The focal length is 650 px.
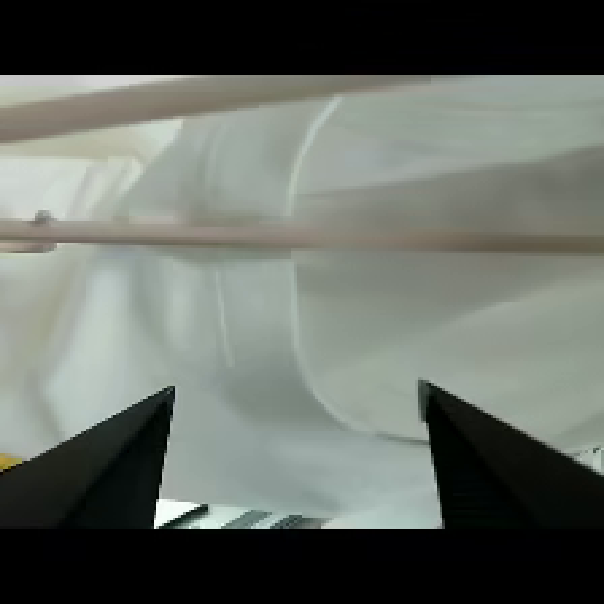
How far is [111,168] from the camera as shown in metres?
0.28

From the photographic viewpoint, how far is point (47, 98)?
25.6 cm
